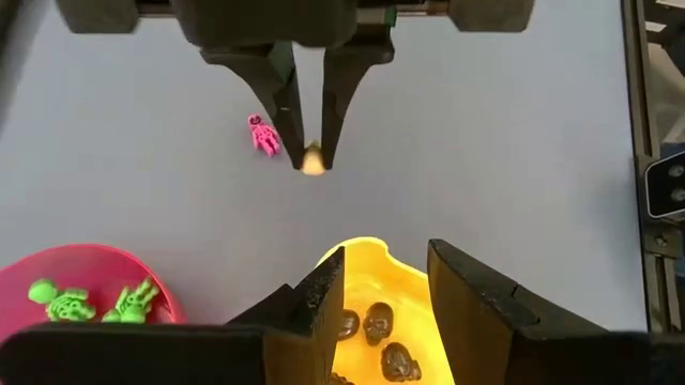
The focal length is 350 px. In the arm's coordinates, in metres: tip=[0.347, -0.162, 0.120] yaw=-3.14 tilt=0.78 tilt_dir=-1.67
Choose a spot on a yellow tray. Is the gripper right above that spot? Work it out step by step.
Yellow tray: pixel (364, 272)
Where the gripper would land: (342, 305)
Offset right in the image ≈ 0.011 m
Offset up in the image ≈ 0.017 m
Image right, in the arm's axes = (cos(yaw), sin(yaw)) = (cos(-3.14), sin(-3.14)) = (-1.000, -0.002)
Image up, in the arm's axes = (-sin(yaw), cos(yaw)) = (0.002, -1.000)
Move = offset right × image right + offset up × image up = 0.011 × (-1.000, -0.002) + 0.017 × (0.002, -1.000) = (-0.011, -0.017) m
Goal = tip + move = (0.347, -0.162) + (-0.011, -0.017) = (0.336, -0.179) m
Length of the move = √((-0.011)² + (-0.017)²) = 0.02025 m
Lined up (within 0.02 m)? 0.02025 ≥ 0.02, so no
